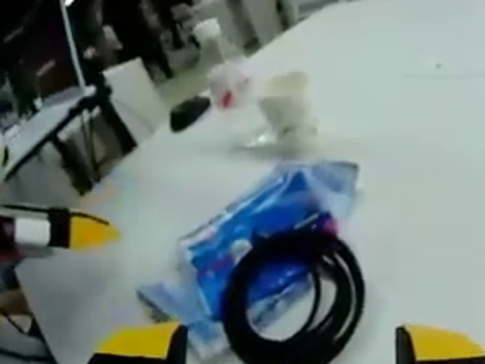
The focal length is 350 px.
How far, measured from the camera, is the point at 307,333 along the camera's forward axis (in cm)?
21.5

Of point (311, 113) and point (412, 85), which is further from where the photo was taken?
point (412, 85)

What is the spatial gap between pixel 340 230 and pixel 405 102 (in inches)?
8.70

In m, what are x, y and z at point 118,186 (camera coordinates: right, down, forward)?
(-0.212, 0.010, 0.566)

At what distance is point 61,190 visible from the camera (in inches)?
59.76

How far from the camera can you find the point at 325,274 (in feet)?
0.84

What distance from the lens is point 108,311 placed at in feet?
1.09

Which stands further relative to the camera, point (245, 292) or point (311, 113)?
point (311, 113)

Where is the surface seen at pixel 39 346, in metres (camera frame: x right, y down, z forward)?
(-0.238, 0.190, 0.318)

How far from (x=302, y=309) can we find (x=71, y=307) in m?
0.28

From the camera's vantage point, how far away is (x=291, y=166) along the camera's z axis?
360mm

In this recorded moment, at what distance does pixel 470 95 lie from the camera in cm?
34.8

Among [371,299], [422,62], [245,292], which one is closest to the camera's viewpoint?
[371,299]

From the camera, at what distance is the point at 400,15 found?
2.305 ft

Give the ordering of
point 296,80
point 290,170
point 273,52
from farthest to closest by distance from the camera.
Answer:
point 273,52 > point 296,80 > point 290,170

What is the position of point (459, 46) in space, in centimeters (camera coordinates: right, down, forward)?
(35.3, -22.3, 45.7)

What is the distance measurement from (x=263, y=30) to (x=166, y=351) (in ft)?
11.91

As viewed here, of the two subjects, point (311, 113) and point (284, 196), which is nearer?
point (284, 196)

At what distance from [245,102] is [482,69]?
33.5 cm

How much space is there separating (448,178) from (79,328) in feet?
1.33

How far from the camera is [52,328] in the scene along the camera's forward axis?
0.34 metres

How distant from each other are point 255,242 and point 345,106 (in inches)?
10.19

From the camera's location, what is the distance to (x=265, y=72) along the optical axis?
717 mm
